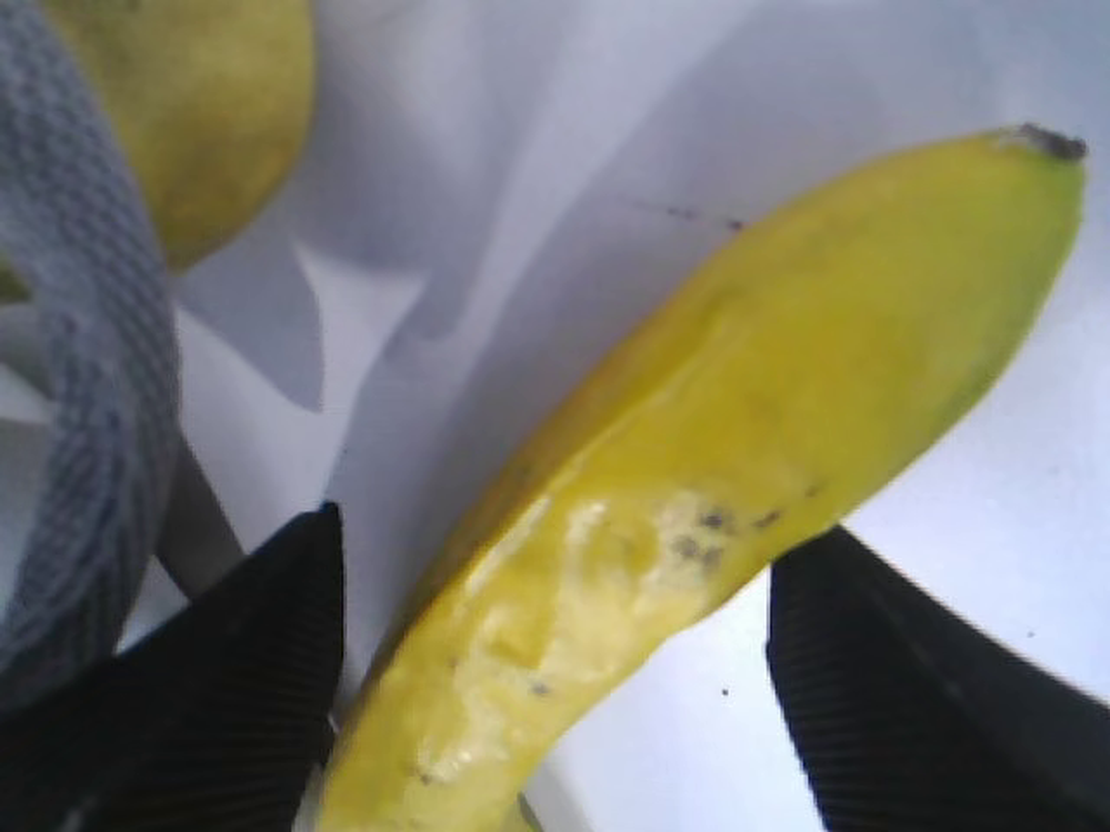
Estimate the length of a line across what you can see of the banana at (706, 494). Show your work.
Physical span ≈ 3.1 cm
Opposite edges: (597, 370), (767, 562)
Span in the image = √((767 − 597)² + (562 − 370)²) = 256 px
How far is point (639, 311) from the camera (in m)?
0.141
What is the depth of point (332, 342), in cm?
16.2
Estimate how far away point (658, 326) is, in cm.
10.4
